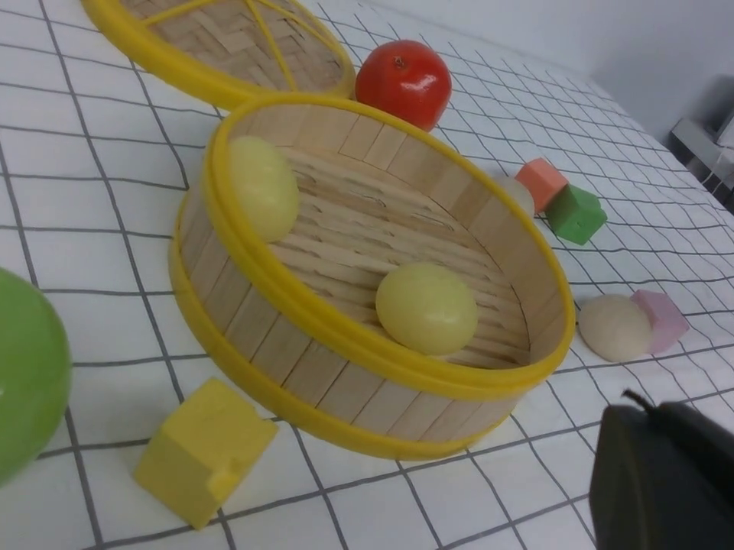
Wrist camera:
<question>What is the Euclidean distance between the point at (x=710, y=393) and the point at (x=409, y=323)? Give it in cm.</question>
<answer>They're about 32.4 cm apart.</answer>
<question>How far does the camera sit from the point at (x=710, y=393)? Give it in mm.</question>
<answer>534 mm or so.</answer>
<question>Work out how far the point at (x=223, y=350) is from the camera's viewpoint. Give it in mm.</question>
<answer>The camera is 317 mm from the point at (x=223, y=350).</answer>
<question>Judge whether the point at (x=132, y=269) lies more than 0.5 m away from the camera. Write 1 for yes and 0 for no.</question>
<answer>0</answer>
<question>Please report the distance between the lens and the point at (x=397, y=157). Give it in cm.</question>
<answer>Depth: 46.0 cm.</answer>
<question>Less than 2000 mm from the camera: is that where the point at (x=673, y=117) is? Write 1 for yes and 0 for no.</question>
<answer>1</answer>
